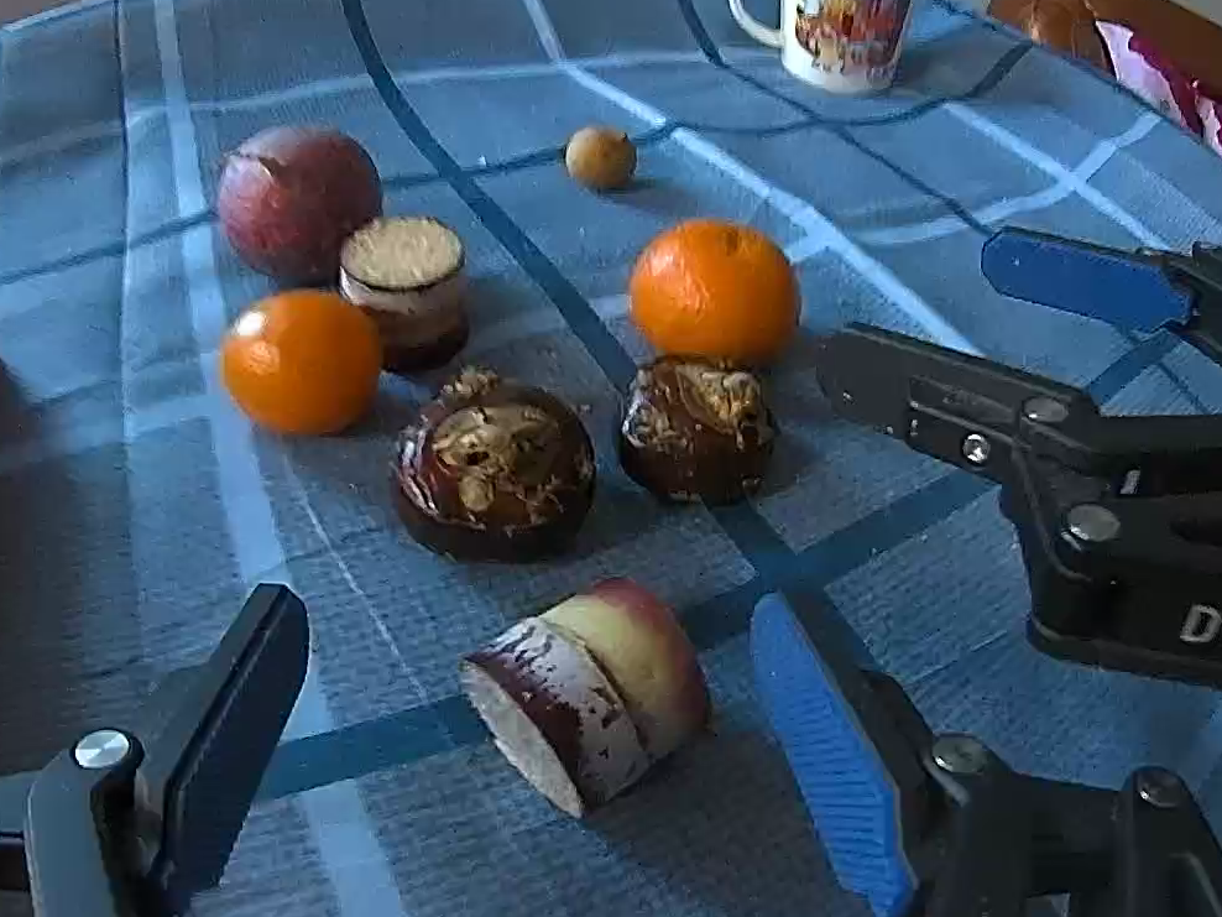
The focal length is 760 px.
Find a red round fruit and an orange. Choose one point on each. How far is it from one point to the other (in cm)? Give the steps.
Red round fruit: at (301, 188), depth ≈ 20.6 cm
Orange: at (713, 288), depth ≈ 19.0 cm
Offset in the image plane ≈ 11.7 cm
Depth offset = 20.6 - 19.0 = 1.6 cm
Total distance = sqrt(offset in the image plane^2 + depth offset^2) = sqrt(11.7^2 + 1.6^2) = 11.8 cm
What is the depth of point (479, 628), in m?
0.148
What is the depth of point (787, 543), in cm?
16.5
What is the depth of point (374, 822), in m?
0.115
